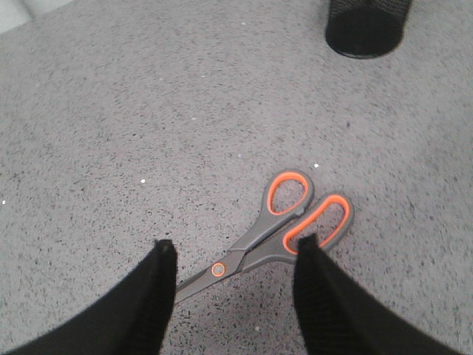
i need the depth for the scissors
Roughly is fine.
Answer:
around 29 cm
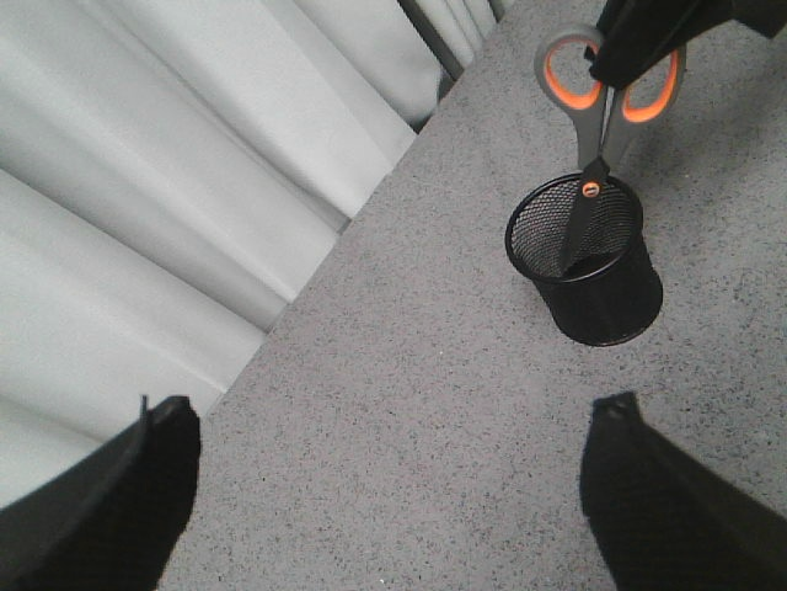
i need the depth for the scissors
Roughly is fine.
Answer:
around 38 cm
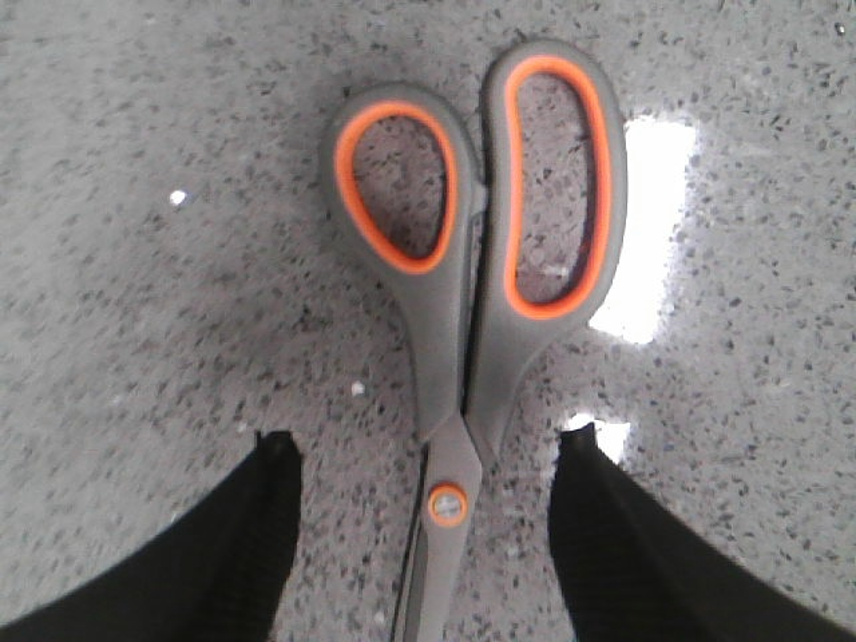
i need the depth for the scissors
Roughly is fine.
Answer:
around 17 cm
